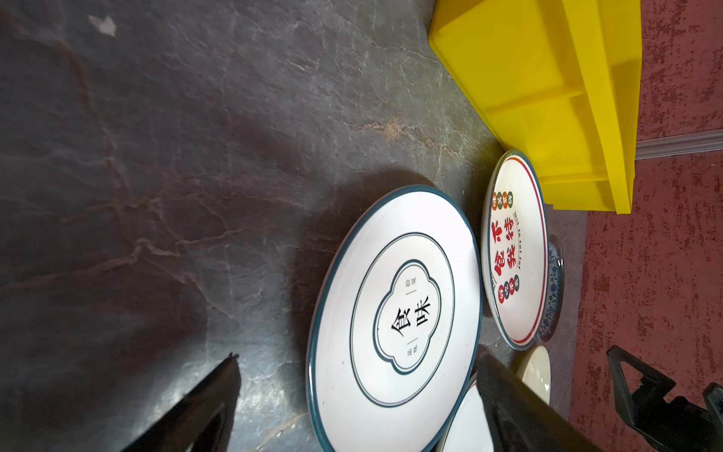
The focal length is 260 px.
What horizontal direction, left or right, takes the small white fleck located at (104, 25) to the cream plate located at (468, 435) in this picture?
=> right
The small white fleck located at (104, 25) is fixed in place. Closer to the camera or farther from it: which way does the yellow plastic bin located at (540, 61) have to go to reach it?
=> closer
right or left: where does the yellow plastic bin located at (540, 61) have to go to get to the small white fleck located at (104, 25)?
=> left
Taking the top plate located at (397, 314) as the reference point, is the yellow plastic bin located at (540, 61) to the right or to the left in the picture?
=> right
In the image, going from the small white fleck located at (104, 25) to the cream plate located at (468, 435), is the direction up or down?
=> down
With the camera as the reference point, is the small white fleck located at (104, 25) farther or closer than the top plate located at (397, 314)?
=> closer
Would advancing the gripper 2 inches along its pointing direction carry the fingertips beyond the point level with the cream plate located at (468, 435)?
=> no
